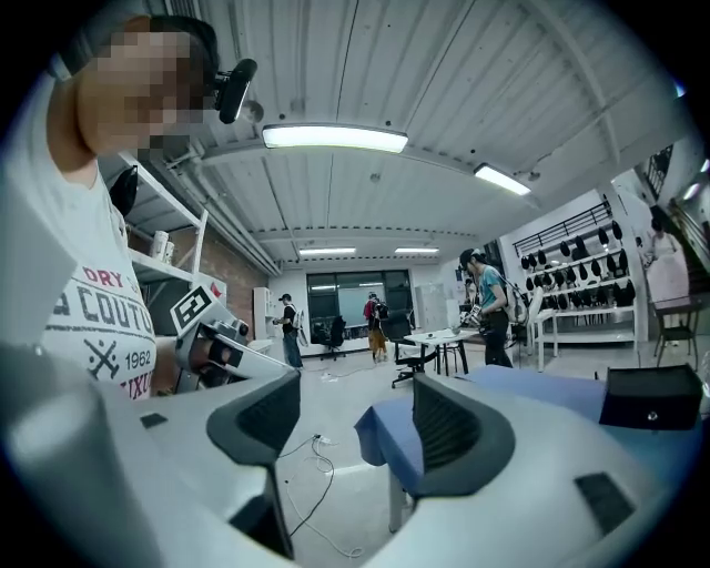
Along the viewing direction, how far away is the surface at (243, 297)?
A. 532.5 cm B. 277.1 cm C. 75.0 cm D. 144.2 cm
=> B
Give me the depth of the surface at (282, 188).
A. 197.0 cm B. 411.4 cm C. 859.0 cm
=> A
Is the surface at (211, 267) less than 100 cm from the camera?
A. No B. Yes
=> A
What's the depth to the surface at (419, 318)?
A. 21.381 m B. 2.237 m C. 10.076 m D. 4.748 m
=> D
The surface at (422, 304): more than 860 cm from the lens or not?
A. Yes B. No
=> B
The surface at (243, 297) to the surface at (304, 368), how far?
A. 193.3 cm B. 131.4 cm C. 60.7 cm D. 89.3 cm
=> A
